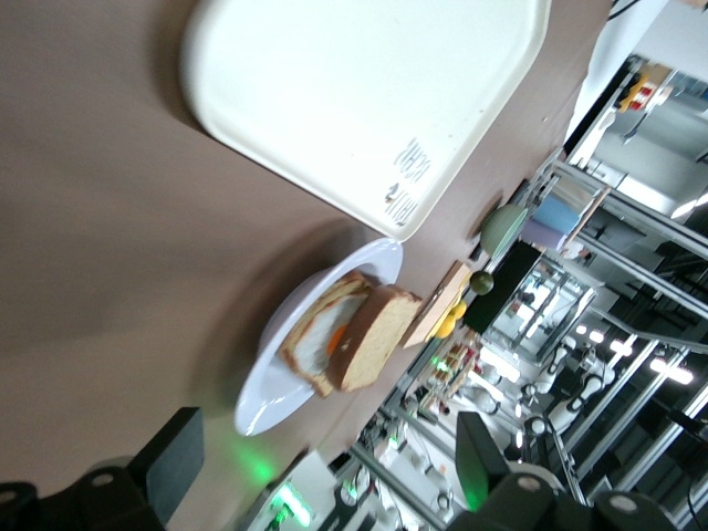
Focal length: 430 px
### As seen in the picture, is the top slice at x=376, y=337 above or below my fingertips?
above

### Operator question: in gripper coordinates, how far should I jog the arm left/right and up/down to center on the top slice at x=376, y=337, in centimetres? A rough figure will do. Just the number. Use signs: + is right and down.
(+3, +2)

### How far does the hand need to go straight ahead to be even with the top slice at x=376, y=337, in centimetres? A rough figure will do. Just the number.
23

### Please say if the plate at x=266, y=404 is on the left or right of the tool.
left

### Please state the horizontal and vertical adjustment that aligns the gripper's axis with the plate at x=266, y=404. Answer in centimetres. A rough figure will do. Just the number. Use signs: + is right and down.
(-7, +8)

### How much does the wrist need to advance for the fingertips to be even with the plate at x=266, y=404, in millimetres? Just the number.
223

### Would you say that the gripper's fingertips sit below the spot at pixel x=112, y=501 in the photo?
no

